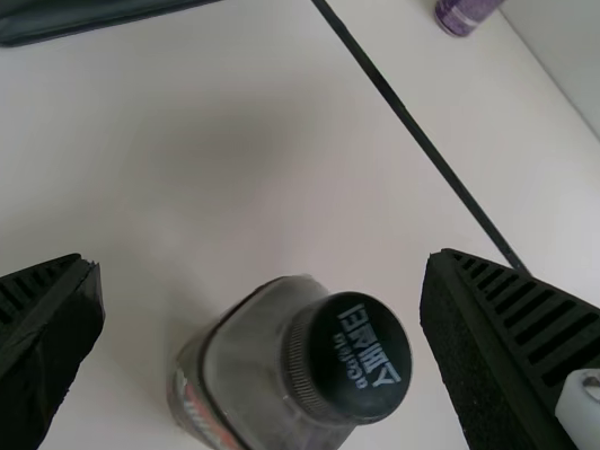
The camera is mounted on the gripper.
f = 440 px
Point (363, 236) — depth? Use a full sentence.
The z-distance from the camera to point (363, 236) is 14.0 inches.
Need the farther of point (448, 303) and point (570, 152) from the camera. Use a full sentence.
From the camera's viewpoint, the farther of point (448, 303) and point (570, 152) is point (570, 152).
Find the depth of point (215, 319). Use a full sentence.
Looking through the camera, point (215, 319) is about 11.0 inches away.
